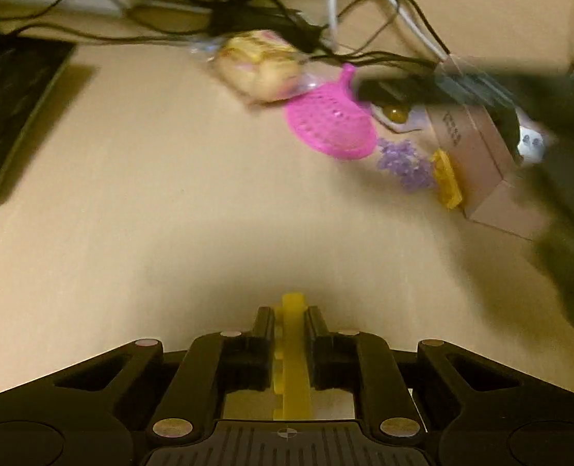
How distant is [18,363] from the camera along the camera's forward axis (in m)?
0.143

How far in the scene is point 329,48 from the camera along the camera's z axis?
1.246 feet

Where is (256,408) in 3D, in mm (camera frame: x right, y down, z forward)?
(-15, 83, 169)

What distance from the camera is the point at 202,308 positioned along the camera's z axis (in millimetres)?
196

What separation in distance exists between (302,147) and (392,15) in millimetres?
254

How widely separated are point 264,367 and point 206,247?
0.421ft

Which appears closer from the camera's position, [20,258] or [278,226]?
[20,258]

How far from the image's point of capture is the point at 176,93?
287 mm

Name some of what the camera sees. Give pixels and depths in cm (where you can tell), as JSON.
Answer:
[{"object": "purple snowflake ornament", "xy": [406, 164], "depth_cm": 32.5}, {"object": "yellow toy block", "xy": [293, 347]}, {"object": "pink box", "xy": [486, 164], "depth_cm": 30.0}, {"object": "pink strainer", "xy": [331, 130], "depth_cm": 29.7}, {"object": "wrapped bun", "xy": [259, 64], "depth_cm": 28.4}]

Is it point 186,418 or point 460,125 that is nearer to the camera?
point 186,418

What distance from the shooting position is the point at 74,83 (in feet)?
0.847

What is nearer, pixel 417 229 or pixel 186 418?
pixel 186 418

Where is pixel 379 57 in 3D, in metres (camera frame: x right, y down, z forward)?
(0.116, -0.220, 0.441)

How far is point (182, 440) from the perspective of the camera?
2.28 inches

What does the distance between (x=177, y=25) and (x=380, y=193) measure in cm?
27.0

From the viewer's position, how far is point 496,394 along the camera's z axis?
6.5 centimetres

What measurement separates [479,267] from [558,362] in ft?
0.375

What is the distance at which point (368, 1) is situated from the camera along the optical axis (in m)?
0.394
